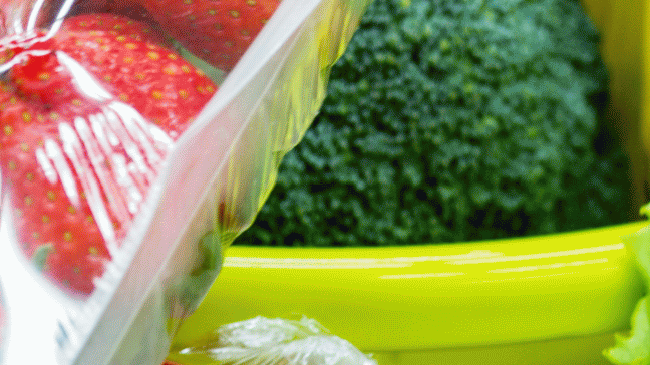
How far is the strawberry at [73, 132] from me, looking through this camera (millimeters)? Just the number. 372
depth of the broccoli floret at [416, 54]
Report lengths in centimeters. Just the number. 50.1
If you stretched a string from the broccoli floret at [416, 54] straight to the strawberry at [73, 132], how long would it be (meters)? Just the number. 0.138
